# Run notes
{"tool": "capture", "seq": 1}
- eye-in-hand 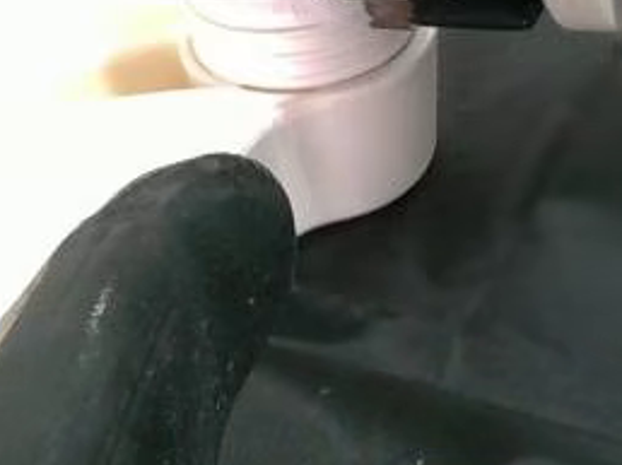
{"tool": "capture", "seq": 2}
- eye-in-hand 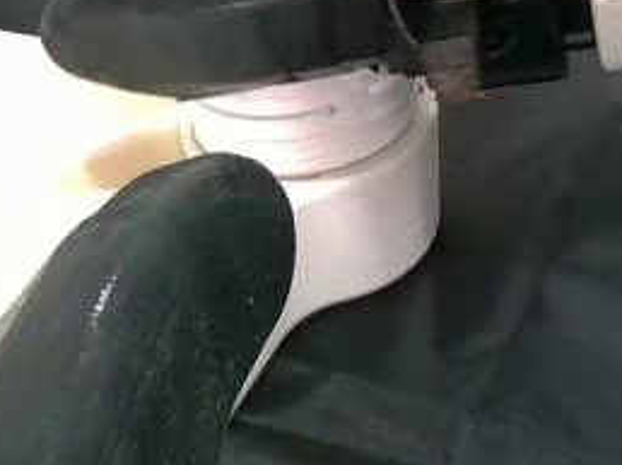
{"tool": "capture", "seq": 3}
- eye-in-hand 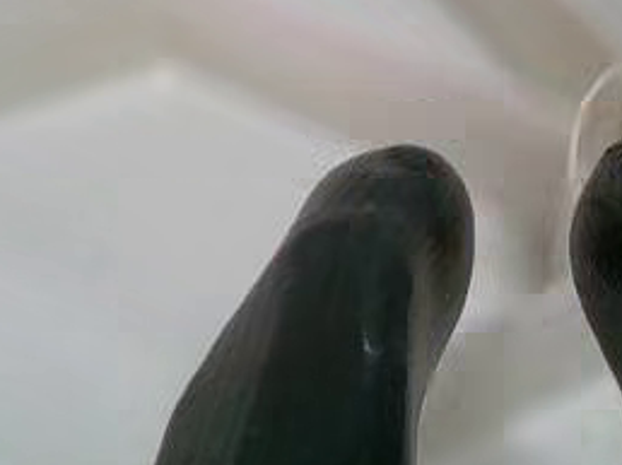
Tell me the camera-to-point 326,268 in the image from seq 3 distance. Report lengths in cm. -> It's roughly 7.1 cm from the lens.
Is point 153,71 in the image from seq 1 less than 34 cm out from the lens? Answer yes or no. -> yes
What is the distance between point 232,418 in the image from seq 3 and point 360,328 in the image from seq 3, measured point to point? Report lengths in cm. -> It comes to 1.0 cm.
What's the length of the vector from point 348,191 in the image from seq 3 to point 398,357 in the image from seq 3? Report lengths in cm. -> 2.1 cm or so.
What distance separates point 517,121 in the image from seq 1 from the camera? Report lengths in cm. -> Point 517,121 in the image from seq 1 sits about 22.8 cm away.
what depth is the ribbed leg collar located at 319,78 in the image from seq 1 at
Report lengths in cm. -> Roughly 17.6 cm from the viewpoint.
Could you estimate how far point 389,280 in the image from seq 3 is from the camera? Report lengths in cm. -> 7.2 cm from the camera.
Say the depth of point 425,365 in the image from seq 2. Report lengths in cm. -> It's 20.4 cm away.
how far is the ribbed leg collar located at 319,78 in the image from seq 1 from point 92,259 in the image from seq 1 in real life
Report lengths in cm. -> Just about 10.6 cm.
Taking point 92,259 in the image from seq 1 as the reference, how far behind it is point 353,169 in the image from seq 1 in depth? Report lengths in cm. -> Roughly 11.7 cm farther from the camera.
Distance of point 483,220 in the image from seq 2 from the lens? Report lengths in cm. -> 22.8 cm.
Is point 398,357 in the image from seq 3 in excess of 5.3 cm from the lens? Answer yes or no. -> yes
